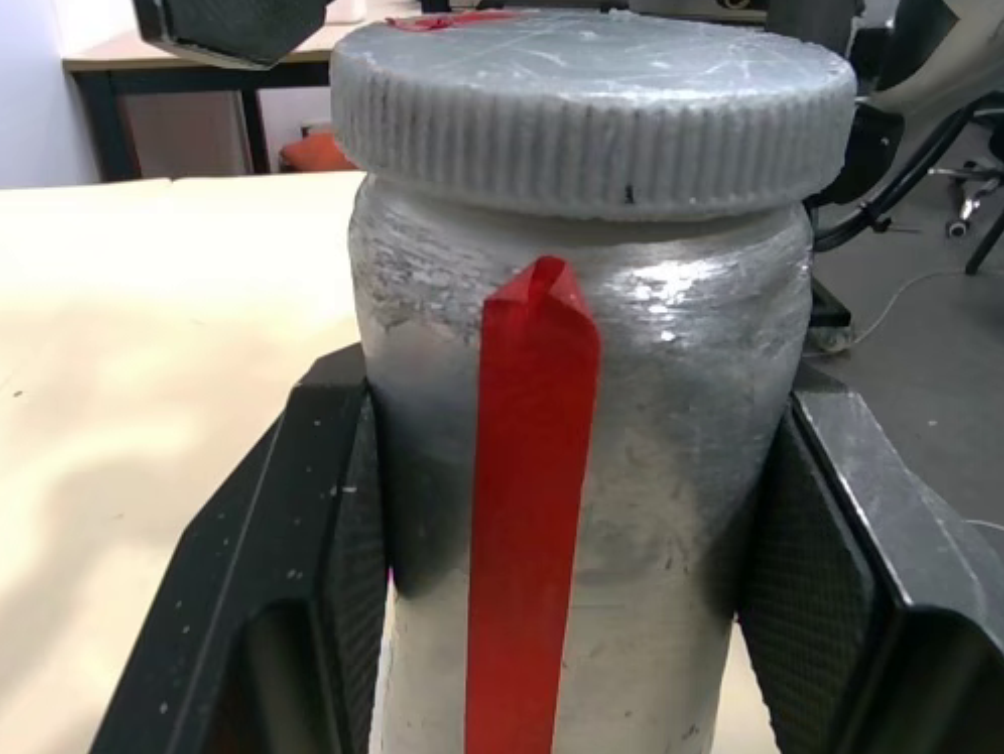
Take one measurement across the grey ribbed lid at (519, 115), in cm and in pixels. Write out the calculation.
True size ≈ 4.4 cm
Endpoints: (335, 115), (851, 115)
Size in the image = 851 − 335 = 516 px
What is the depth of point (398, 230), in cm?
6.8
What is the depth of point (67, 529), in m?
0.334
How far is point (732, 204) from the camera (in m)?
0.062
